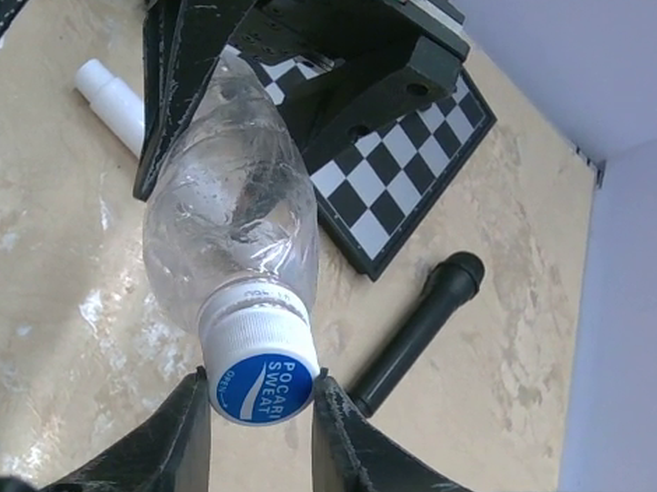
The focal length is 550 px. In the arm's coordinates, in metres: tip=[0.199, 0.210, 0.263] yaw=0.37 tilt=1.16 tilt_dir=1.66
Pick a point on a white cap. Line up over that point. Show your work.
White cap: pixel (260, 357)
Where the gripper would land: (261, 389)
Gap right in the picture ~ -0.009 m
Gap up in the picture ~ 0.007 m
Picture right, in the arm's axes = (cos(yaw), sin(yaw)) = (cos(0.37), sin(0.37)) = (0.932, 0.362)
Picture up, in the arm's axes = (-sin(yaw), cos(yaw)) = (-0.362, 0.932)
Move = gap right * picture right + gap up * picture up = -0.009 * (0.932, 0.362) + 0.007 * (-0.362, 0.932) = (-0.011, 0.003) m
Goal = tip + move = (0.199, 0.210) + (-0.011, 0.003) = (0.188, 0.213) m
Distance to move = sqrt((-0.011)**2 + 0.003**2) = 0.011 m
Lined up before the move (within 0.02 m)? 0.011 < 0.02, so yes
